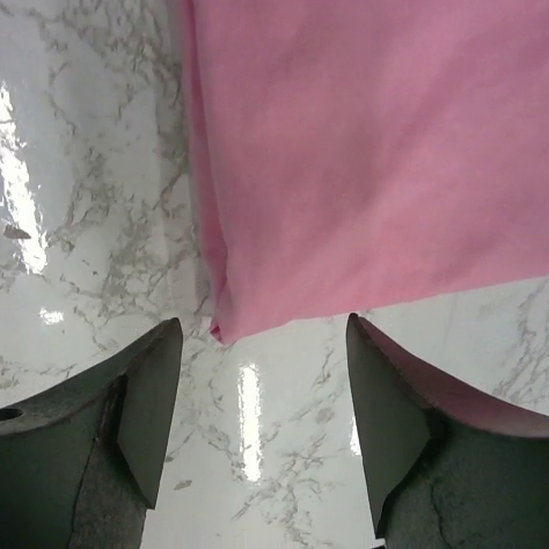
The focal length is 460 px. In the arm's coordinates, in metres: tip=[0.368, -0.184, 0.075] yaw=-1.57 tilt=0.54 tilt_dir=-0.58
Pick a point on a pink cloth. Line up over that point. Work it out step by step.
Pink cloth: at (397, 146)
Going straight down, the gripper lands at: (230, 277)
Error right in the image ~ 0.078 m
Error up in the image ~ 0.047 m
Image right, in the arm's axes = (cos(yaw), sin(yaw)) = (cos(-1.57), sin(-1.57)) = (0.001, -1.000)
Image up, in the arm's axes = (-sin(yaw), cos(yaw)) = (1.000, 0.001)
Move = error right * image right + error up * image up = 0.078 * (0.001, -1.000) + 0.047 * (1.000, 0.001) = (0.047, -0.078) m
New position = tip + move = (0.368, -0.184) + (0.047, -0.078) = (0.415, -0.262) m
Distance to move = sqrt(0.047**2 + (-0.078)**2) = 0.091 m
Lined up to begin with (within 0.02 m)? 0.091 >= 0.02, so no
